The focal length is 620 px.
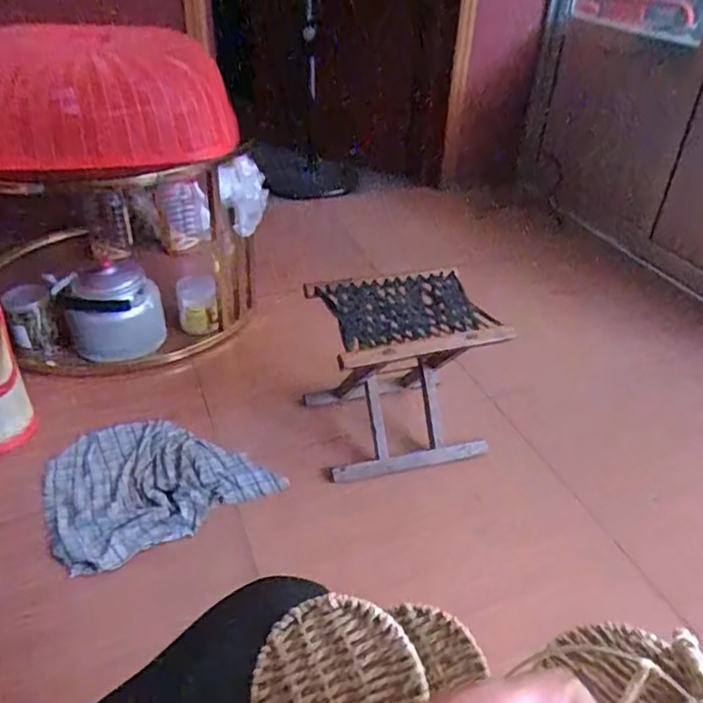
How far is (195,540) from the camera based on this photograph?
105.2 centimetres

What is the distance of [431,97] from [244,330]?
111.9 centimetres

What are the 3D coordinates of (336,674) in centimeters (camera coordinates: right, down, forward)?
(-0.9, 19.1, 36.8)

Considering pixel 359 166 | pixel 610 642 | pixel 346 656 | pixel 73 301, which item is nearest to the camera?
pixel 346 656

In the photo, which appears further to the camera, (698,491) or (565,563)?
(698,491)

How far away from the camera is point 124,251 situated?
68.99 inches

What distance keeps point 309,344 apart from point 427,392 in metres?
0.296

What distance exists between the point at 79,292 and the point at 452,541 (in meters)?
0.910

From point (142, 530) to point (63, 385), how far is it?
17.66 inches

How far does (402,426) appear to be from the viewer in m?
1.328

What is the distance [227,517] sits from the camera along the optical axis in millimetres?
1081

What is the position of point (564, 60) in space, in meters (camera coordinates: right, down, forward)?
(0.709, -0.970, 2.070)

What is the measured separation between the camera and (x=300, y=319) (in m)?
1.430

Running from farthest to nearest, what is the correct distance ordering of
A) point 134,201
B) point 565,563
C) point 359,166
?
point 359,166, point 134,201, point 565,563

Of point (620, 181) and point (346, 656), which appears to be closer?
point (346, 656)

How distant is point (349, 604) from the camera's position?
0.381m

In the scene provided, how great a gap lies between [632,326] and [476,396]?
17.74 inches

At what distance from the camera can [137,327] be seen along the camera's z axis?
1368 millimetres

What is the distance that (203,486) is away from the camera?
1.132 meters

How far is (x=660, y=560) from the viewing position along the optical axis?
102.4 cm

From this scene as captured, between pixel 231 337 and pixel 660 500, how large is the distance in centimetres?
96.8

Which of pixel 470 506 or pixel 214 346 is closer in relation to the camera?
pixel 470 506

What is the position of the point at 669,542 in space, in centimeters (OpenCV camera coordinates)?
(54.0, 32.5, 105.6)
